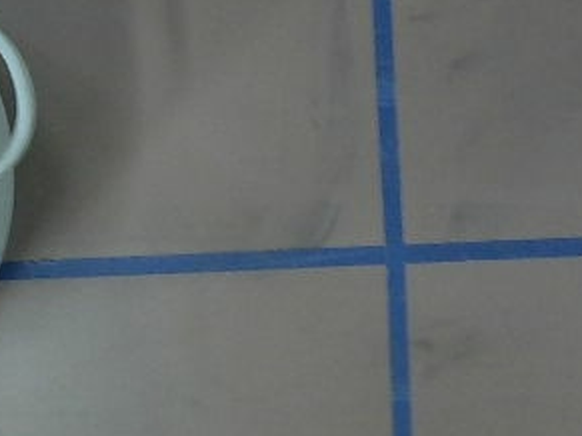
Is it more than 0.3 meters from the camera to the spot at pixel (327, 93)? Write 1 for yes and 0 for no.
1
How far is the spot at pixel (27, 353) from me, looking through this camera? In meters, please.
about 0.475 meters
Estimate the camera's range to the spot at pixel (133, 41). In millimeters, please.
about 462 millimeters
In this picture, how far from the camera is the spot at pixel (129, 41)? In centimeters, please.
about 46.2 centimeters
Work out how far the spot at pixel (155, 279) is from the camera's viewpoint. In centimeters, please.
about 47.6 centimeters
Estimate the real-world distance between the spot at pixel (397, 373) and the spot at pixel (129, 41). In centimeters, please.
about 21.9 centimeters
